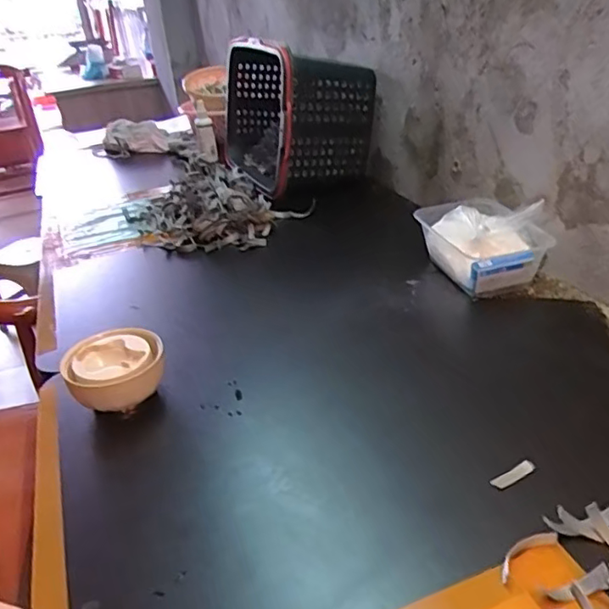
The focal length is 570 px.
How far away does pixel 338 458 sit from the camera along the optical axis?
1.506ft

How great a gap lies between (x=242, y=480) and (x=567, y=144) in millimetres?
505

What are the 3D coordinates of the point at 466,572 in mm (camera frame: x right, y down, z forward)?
(104, 173, 364)

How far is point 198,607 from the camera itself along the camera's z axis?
1.178 ft

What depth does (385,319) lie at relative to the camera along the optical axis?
0.65 m

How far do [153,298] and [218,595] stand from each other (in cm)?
44.9

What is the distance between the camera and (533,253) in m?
0.65

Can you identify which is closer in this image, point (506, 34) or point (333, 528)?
point (333, 528)

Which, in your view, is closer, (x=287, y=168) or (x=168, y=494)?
(x=168, y=494)

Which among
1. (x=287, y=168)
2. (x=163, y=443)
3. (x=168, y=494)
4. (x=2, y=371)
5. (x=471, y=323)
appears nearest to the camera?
(x=168, y=494)

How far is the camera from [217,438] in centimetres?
49.4

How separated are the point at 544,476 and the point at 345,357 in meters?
0.22

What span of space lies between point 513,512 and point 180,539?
0.777ft

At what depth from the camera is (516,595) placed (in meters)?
0.35

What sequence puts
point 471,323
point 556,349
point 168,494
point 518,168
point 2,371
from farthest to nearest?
1. point 2,371
2. point 518,168
3. point 471,323
4. point 556,349
5. point 168,494

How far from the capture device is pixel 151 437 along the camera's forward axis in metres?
0.51

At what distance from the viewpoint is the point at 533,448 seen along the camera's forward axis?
44.6 cm

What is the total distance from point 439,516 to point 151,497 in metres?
0.22

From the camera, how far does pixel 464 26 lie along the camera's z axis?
754 millimetres

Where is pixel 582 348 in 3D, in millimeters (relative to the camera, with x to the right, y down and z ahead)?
(273, 43, 556)

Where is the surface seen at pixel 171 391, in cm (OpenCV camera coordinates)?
(-13.1, 8.6, 55.7)

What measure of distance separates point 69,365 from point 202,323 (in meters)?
0.19
